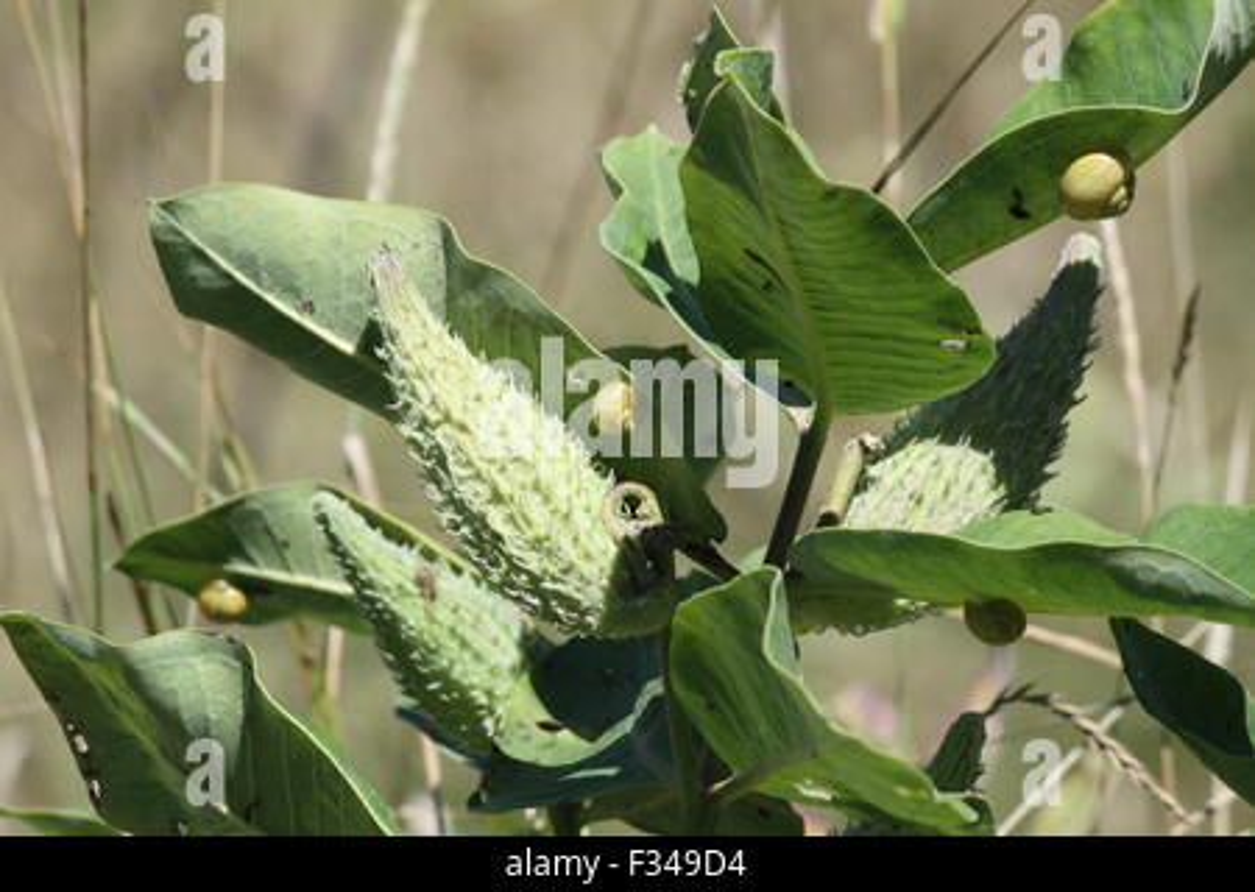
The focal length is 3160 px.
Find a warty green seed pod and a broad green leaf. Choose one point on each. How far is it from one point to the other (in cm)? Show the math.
Warty green seed pod: at (514, 480), depth ~ 59.2 cm
Broad green leaf: at (330, 302), depth ~ 64.9 cm
Difference in the image plane ~ 5.4 cm
Depth difference = 64.9 - 59.2 = 5.7 cm
Straight-line distance = sqrt(difference in the image plane**2 + depth difference**2) = sqrt(5.4**2 + 5.7**2) = 7.9 cm
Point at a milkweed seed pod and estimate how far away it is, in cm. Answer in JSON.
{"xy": [974, 436], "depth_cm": 61.1}
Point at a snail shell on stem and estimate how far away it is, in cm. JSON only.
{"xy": [1097, 188], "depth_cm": 58.5}
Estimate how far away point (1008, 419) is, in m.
0.61
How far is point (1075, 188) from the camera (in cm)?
58.7
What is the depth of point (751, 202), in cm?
57.3
